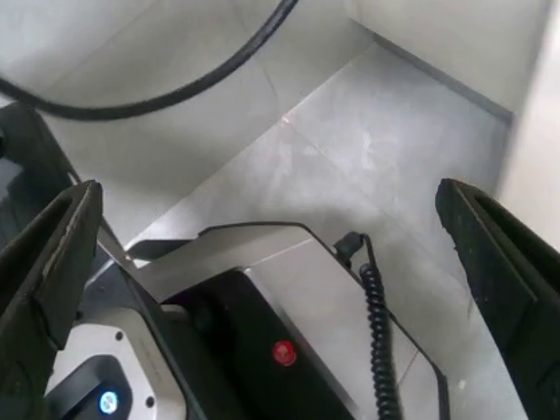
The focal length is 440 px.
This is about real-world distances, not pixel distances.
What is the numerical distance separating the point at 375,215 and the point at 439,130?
207 mm

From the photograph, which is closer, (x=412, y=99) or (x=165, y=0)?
(x=165, y=0)

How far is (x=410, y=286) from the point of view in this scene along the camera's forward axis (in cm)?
75.0

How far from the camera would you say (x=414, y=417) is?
45.6cm

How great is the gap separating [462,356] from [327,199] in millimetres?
349

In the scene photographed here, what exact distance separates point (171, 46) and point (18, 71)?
0.24m

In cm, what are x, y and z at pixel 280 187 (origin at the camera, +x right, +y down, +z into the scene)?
(-0.2, -4.8, 90.4)

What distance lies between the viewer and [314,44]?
884 mm

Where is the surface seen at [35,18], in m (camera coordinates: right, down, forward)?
(-0.330, -0.260, 0.557)

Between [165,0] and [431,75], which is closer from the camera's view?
[165,0]

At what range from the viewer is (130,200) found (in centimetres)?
89.4

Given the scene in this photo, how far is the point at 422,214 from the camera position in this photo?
79.6 centimetres

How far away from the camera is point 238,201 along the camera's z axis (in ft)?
3.01

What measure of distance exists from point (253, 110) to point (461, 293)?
51.8 cm

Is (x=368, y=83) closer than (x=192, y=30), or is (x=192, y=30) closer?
(x=192, y=30)

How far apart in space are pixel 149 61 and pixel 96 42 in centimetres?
9.5

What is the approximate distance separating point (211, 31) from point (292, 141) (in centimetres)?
29.9

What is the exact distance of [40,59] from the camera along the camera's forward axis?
59.8 centimetres

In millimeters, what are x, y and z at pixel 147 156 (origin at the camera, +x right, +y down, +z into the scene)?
(-260, -105, 835)

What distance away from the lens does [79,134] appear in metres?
0.72

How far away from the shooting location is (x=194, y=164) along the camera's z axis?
92.2 cm
